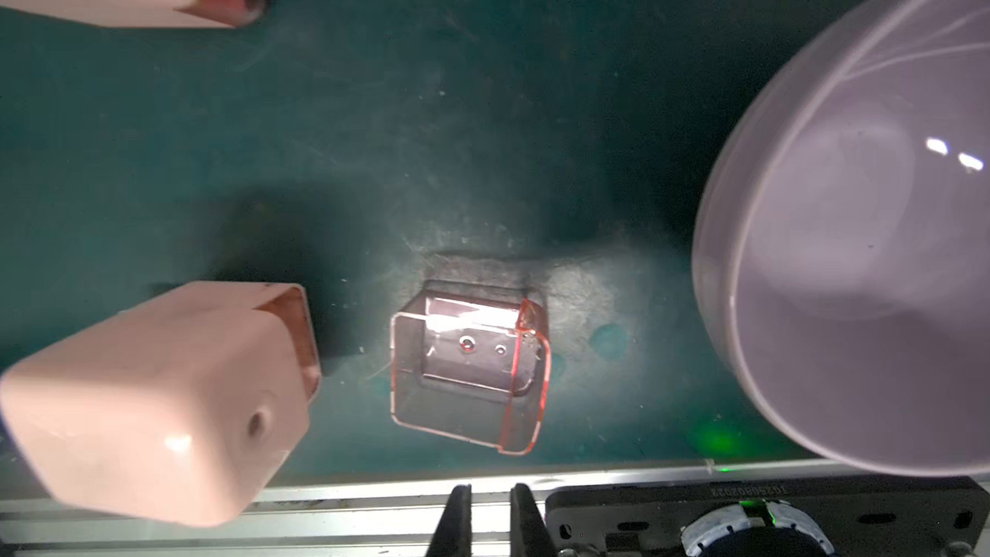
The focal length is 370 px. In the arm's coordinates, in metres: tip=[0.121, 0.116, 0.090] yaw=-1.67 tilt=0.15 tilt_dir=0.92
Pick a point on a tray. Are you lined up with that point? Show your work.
Tray: pixel (469, 369)
Going straight down, the gripper lands at: (502, 345)
Error right in the image ~ -0.015 m
Error up in the image ~ -0.014 m
Image right, in the arm's axes = (cos(yaw), sin(yaw)) = (cos(-1.67), sin(-1.67)) = (-0.099, -0.995)
Image up, in the arm's axes = (-sin(yaw), cos(yaw)) = (0.995, -0.099)
Move = error right * image right + error up * image up = -0.015 * (-0.099, -0.995) + (-0.014) * (0.995, -0.099) = (-0.012, 0.016) m
New position = tip + move = (0.121, 0.116) + (-0.012, 0.016) = (0.109, 0.132) m
Length of the move = sqrt((-0.012)**2 + 0.016**2) = 0.02000 m
Lined up (within 0.02 m)? 0.02000 >= 0.02, so no
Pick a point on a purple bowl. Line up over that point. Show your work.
Purple bowl: pixel (860, 247)
Going straight down, the gripper lands at: (502, 345)
Error right in the image ~ 0.128 m
Error up in the image ~ 0.050 m
Image right, in the arm's axes = (cos(yaw), sin(yaw)) = (cos(-1.67), sin(-1.67)) = (-0.099, -0.995)
Image up, in the arm's axes = (-sin(yaw), cos(yaw)) = (0.995, -0.099)
Move = error right * image right + error up * image up = 0.128 * (-0.099, -0.995) + 0.050 * (0.995, -0.099) = (0.037, -0.132) m
New position = tip + move = (0.121, 0.116) + (0.037, -0.132) = (0.158, -0.016) m
Length of the move = sqrt(0.037**2 + (-0.132)**2) = 0.137 m
Lined up before moving (within 0.02 m)? 0.137 >= 0.02, so no
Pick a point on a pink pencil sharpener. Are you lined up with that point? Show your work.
Pink pencil sharpener: pixel (161, 397)
Going straight down, the gripper lands at: (502, 345)
Error right in the image ~ -0.092 m
Error up in the image ~ 0.018 m (measured in the arm's xy plane; from this camera angle, the point appears below the landing spot)
Image right, in the arm's axes = (cos(yaw), sin(yaw)) = (cos(-1.67), sin(-1.67)) = (-0.099, -0.995)
Image up, in the arm's axes = (-sin(yaw), cos(yaw)) = (0.995, -0.099)
Move = error right * image right + error up * image up = -0.092 * (-0.099, -0.995) + 0.018 * (0.995, -0.099) = (0.027, 0.090) m
New position = tip + move = (0.121, 0.116) + (0.027, 0.090) = (0.148, 0.206) m
Length of the move = sqrt(0.027**2 + 0.090**2) = 0.094 m
Lined up (within 0.02 m)? 0.094 >= 0.02, so no
